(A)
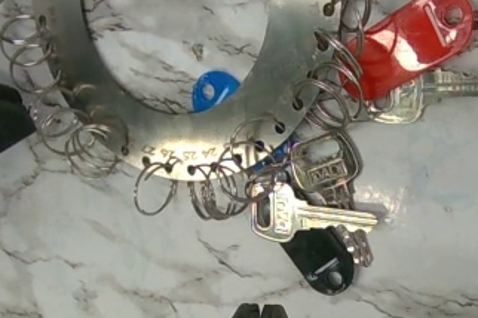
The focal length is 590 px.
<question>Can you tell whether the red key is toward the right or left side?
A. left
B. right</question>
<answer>B. right</answer>
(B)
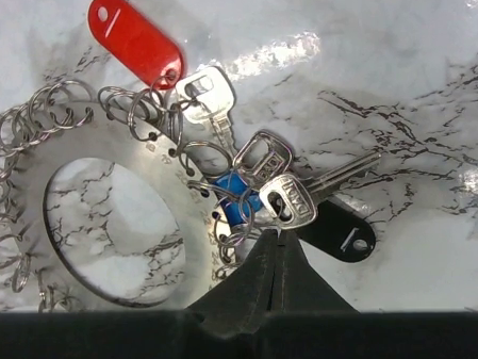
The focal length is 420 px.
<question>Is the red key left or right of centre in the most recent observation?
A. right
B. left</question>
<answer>B. left</answer>
